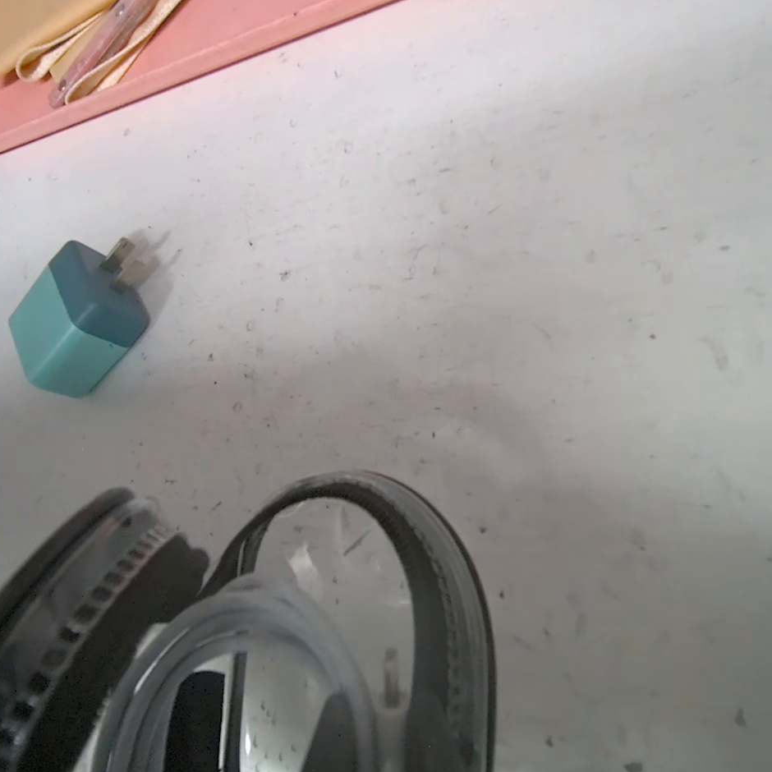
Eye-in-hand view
**Before I do anything, I need to know how wide the teal adapter is.**
around 0.045 m

**Could you tell me how long the teal adapter is in the real world?**
around 0.071 m

